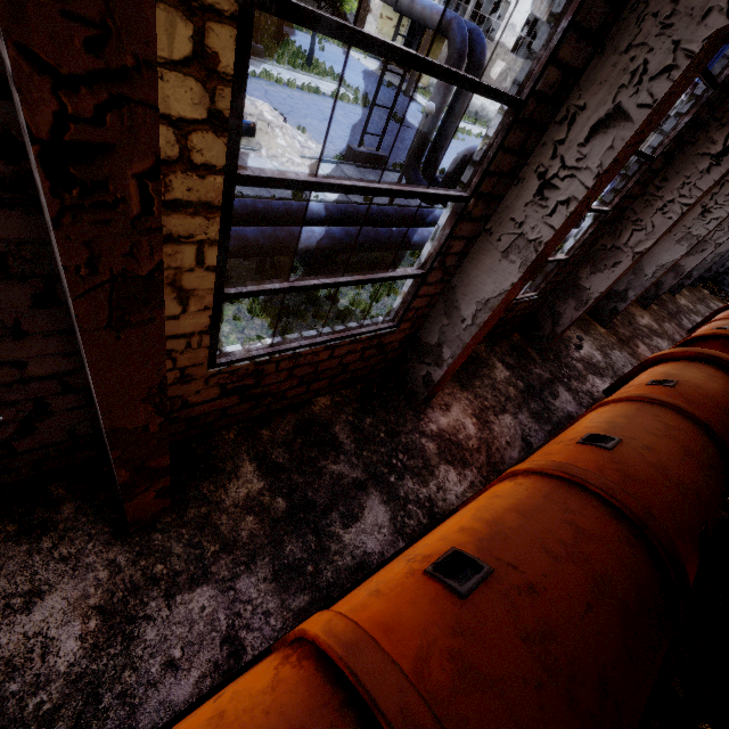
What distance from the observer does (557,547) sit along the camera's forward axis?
314cm

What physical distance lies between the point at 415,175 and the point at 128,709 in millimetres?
14086

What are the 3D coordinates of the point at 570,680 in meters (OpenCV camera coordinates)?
(1.36, 2.09, 2.41)

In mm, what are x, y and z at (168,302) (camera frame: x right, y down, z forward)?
(-1607, -508, 2980)

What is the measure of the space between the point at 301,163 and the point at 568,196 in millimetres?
11434

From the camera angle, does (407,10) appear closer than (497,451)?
No

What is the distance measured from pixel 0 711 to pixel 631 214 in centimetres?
1093

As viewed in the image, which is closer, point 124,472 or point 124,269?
point 124,269

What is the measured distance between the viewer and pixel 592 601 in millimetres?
2830

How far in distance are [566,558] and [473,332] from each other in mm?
3102

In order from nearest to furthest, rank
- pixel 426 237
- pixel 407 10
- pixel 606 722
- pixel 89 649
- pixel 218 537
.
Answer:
1. pixel 606 722
2. pixel 89 649
3. pixel 218 537
4. pixel 426 237
5. pixel 407 10

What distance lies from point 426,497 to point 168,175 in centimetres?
509

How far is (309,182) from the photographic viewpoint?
2.90 m

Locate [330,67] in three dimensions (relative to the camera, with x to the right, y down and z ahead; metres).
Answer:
(-2.32, -20.50, 25.19)

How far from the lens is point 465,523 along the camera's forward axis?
3.59 meters

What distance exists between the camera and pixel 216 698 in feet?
8.11

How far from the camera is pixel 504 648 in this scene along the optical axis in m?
2.41

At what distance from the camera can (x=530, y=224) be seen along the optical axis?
4.39 metres

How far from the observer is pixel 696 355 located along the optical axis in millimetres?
7539

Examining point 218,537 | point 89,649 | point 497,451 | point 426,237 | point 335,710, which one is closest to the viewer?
point 335,710

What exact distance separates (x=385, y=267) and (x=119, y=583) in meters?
8.31

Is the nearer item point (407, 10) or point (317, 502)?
point (317, 502)

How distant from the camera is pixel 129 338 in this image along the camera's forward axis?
81.0 inches
